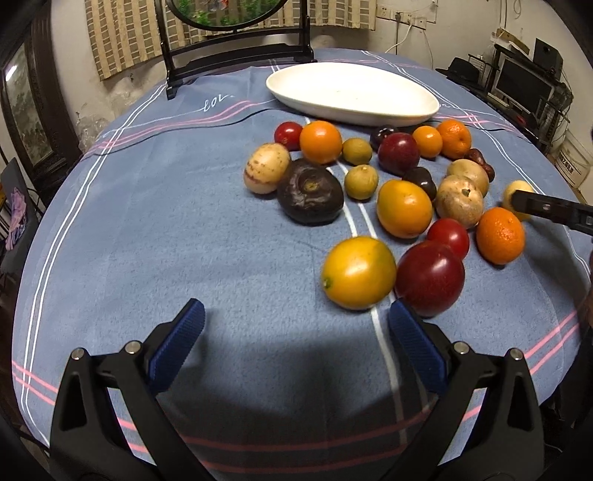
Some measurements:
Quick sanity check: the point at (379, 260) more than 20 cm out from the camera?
no
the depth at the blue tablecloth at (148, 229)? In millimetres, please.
That's 160 mm.
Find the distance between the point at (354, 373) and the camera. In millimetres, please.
96 mm from the camera.
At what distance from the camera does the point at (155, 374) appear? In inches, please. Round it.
About 2 in from the camera.
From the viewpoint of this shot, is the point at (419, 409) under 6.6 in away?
yes
